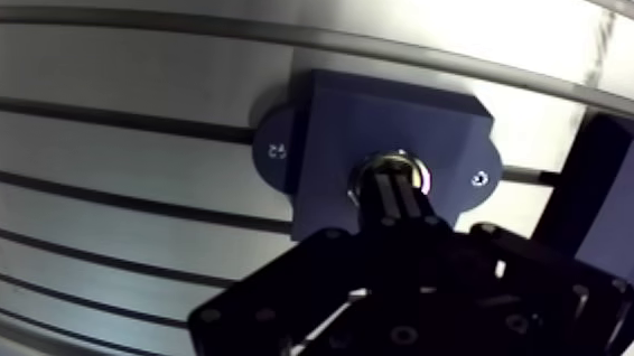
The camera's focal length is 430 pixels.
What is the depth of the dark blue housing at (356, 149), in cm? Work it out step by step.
Actual span ≈ 10.3 cm
Edges: (254, 161), (490, 135)
Apparent span = √((490 - 254)² + (161 - 135)²) = 237 px
Depth = focal length × actual span / apparent span = 430 × 10.3 / 237 = 18.7 cm
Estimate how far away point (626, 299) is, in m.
0.090
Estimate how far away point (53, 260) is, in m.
0.243
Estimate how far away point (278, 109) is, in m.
0.184
